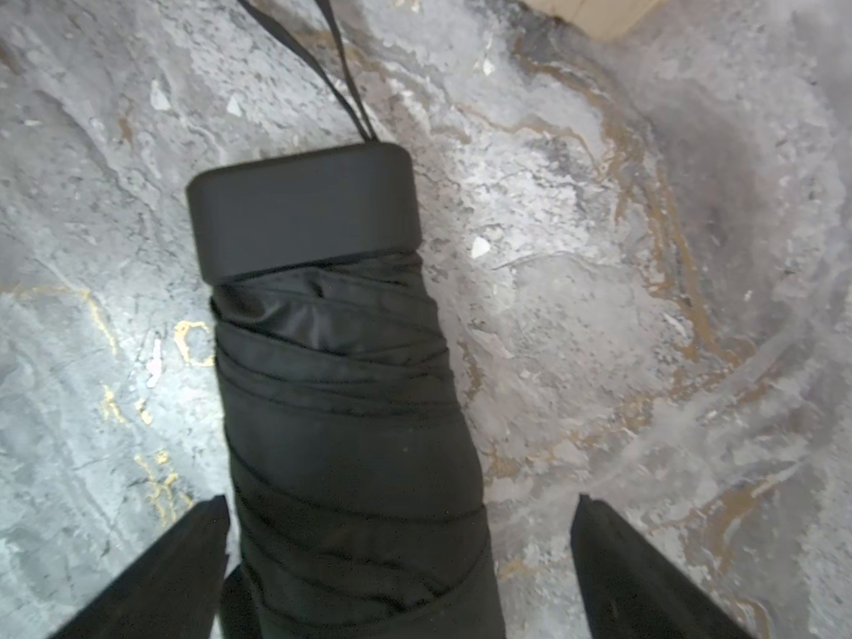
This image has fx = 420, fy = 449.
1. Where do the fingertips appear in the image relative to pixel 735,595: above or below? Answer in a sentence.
In the image, the fingertips are above pixel 735,595.
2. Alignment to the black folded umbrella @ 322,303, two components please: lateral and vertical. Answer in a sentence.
In the plane at right angles to the fingers, the tool must move to align with the black folded umbrella @ 322,303 by 0.019 m left and 0.043 m up.
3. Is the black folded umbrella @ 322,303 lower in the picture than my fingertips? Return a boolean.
False.
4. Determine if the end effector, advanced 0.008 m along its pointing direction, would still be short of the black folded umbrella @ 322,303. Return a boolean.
True
